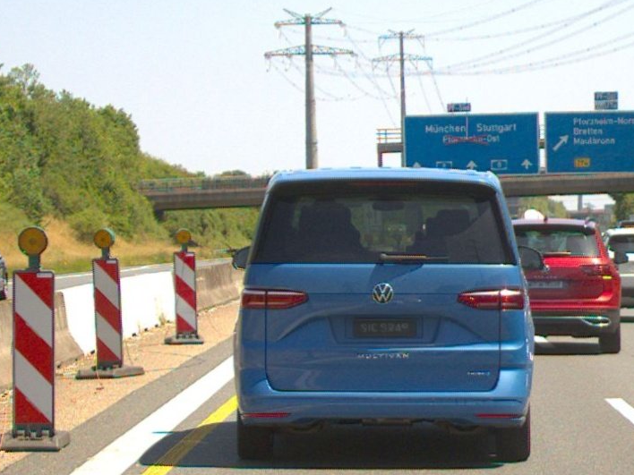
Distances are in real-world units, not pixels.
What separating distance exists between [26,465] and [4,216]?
6.76 feet

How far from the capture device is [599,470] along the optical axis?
18897mm

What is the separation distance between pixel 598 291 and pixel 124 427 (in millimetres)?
14170

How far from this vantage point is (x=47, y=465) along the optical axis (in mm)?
19173

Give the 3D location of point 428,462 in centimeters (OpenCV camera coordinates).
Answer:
(70, 142, 1939)

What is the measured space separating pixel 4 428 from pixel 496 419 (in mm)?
5589

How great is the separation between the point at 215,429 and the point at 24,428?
4.69ft

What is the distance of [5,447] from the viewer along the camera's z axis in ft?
68.6

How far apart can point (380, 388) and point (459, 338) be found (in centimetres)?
58

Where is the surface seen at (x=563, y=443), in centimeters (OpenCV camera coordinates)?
(170, 141, 2105)

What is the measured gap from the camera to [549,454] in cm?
1930

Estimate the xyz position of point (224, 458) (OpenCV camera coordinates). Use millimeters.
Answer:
(-610, 1450, 20263)

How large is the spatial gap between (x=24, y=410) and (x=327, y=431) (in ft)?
21.2

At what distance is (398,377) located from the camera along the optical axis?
18.8m

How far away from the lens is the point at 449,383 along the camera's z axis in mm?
18752

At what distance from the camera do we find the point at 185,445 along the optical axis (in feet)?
68.5

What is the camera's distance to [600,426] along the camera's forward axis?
75.5 ft

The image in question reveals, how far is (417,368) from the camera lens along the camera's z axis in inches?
738
